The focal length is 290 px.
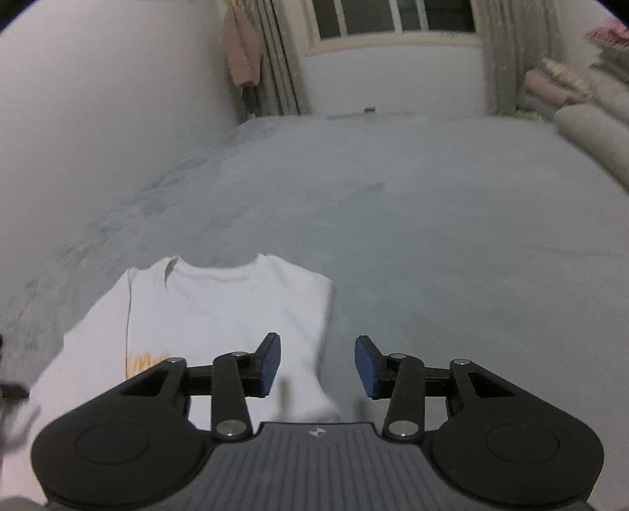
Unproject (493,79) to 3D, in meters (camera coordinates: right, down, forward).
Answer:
(1.261, -1.369, 1.463)

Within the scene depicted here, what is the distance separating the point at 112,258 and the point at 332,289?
0.41 m

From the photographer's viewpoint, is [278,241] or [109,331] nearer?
[109,331]

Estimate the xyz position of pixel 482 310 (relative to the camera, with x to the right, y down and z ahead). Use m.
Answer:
(0.141, 0.033, 0.221)

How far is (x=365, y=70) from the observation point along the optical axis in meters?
1.87

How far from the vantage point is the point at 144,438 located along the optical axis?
46 millimetres

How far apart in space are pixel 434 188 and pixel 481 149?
28.8 cm

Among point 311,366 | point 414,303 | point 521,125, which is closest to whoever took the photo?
point 311,366

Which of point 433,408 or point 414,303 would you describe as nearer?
point 433,408

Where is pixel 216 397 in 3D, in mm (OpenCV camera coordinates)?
(-26, 33, 68)

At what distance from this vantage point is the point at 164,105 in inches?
57.98

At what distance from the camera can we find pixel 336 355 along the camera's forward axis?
0.21 m

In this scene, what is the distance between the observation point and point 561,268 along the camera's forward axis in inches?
9.23

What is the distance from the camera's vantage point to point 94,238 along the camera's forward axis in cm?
52.7

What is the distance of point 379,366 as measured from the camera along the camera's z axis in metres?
0.10

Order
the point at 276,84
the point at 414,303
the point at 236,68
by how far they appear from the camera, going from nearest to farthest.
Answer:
the point at 414,303 → the point at 236,68 → the point at 276,84

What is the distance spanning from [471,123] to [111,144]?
5.489 feet

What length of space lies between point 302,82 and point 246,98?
46.8 cm

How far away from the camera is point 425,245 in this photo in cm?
31.0

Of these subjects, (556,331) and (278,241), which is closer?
(556,331)

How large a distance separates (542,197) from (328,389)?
437 millimetres

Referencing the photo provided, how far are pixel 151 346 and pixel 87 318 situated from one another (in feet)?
0.46

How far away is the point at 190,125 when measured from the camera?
5.674ft
